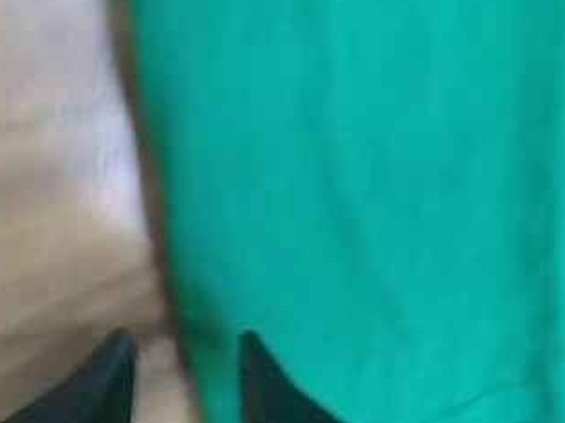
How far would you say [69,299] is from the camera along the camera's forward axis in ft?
0.484

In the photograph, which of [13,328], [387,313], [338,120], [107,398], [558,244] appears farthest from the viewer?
[558,244]

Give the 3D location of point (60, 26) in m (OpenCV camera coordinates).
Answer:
(-0.042, -0.035, 0.133)

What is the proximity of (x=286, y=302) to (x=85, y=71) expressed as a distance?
0.071 metres

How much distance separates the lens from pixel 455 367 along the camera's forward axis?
206 millimetres

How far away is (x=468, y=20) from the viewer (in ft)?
0.569

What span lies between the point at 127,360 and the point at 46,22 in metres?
0.065

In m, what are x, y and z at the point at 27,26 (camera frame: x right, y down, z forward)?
(-0.047, -0.035, 0.130)

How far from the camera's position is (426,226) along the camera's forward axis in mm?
184

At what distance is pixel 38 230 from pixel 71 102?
27mm

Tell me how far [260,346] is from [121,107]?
5.5 cm

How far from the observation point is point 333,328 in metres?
0.179

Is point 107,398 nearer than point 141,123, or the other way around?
point 107,398

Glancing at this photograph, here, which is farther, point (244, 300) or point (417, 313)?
point (417, 313)

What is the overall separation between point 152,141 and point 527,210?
10.8 centimetres

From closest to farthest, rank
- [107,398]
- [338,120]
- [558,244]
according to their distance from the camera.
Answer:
[107,398] → [338,120] → [558,244]

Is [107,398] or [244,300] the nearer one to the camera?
[107,398]

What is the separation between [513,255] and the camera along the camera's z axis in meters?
0.201

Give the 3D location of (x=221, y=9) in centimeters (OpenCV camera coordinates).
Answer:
(-1.3, -4.1, 14.5)

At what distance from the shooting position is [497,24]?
0.584 feet

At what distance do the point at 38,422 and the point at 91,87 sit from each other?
0.234 ft

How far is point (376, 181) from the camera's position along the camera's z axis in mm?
173

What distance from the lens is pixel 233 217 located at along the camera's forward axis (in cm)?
15.7
